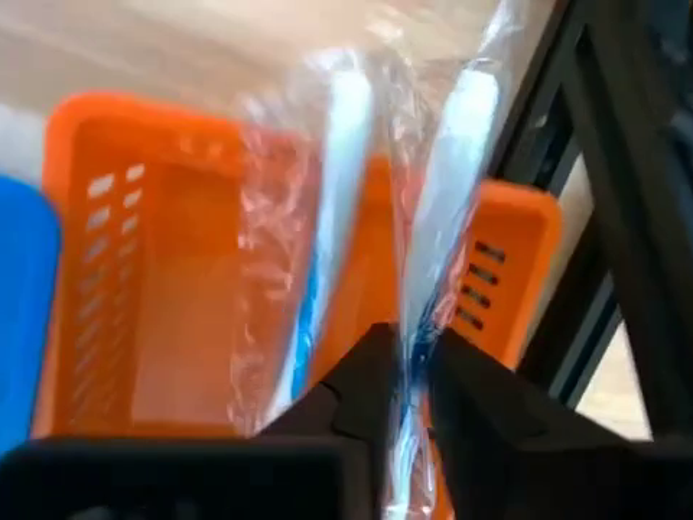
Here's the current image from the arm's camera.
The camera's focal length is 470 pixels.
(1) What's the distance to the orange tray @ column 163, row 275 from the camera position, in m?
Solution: It's roughly 0.150 metres from the lens.
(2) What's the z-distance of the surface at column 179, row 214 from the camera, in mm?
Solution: Estimated at 145 millimetres.
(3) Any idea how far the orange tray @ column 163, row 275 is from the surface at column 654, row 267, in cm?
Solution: It's about 13.5 centimetres.
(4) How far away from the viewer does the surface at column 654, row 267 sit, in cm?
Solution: 10.1 centimetres from the camera.
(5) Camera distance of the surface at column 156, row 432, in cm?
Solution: Looks like 16.3 centimetres.
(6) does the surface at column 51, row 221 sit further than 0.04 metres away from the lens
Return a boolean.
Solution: true
